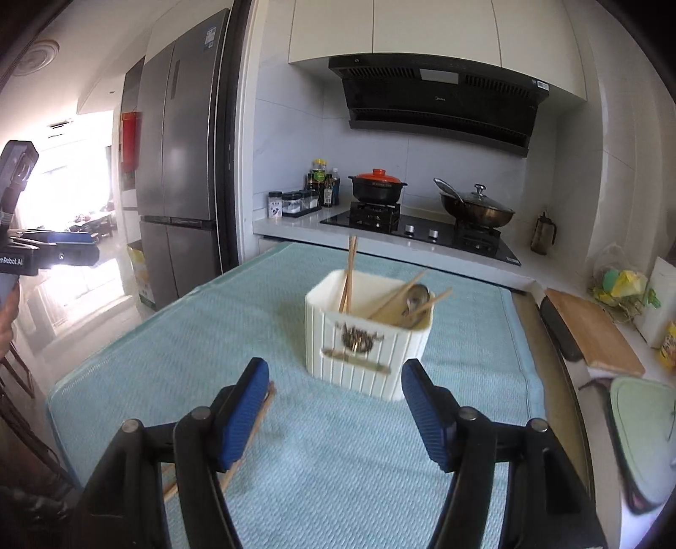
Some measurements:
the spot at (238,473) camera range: 22.3 centimetres
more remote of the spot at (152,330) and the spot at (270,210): The spot at (270,210)
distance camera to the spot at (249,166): 84.5 centimetres
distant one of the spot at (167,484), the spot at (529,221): The spot at (529,221)
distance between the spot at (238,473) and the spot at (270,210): 92.6 centimetres
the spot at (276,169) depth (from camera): 99.8 centimetres
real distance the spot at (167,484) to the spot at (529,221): 151.5 centimetres
